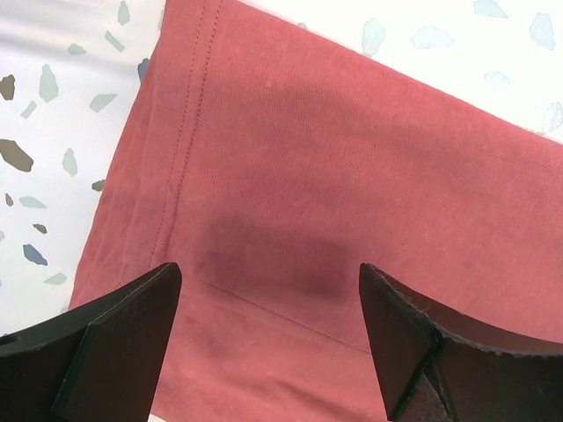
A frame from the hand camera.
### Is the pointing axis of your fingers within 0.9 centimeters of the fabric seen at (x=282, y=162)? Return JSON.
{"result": false}

